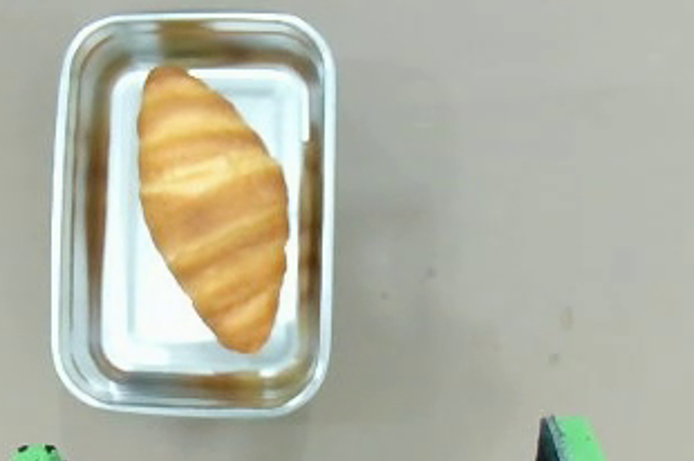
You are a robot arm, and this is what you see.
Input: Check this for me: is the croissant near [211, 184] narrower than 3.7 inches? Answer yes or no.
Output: yes
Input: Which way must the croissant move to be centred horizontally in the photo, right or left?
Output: right
